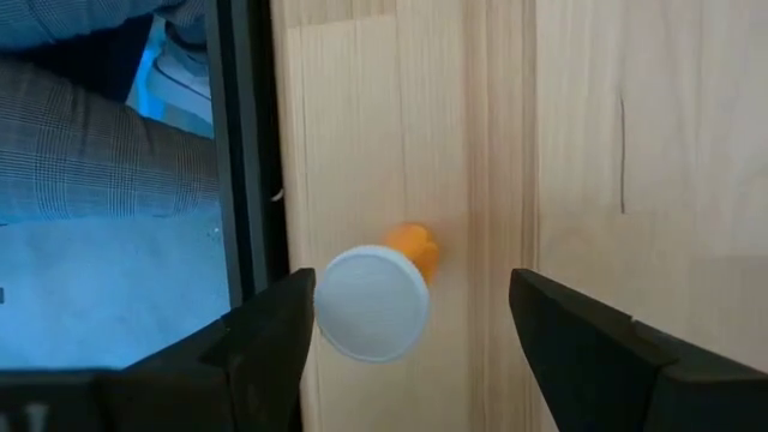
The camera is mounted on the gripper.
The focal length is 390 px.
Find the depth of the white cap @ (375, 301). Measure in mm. 91 millimetres
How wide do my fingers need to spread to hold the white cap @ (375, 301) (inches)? 1.0 inches
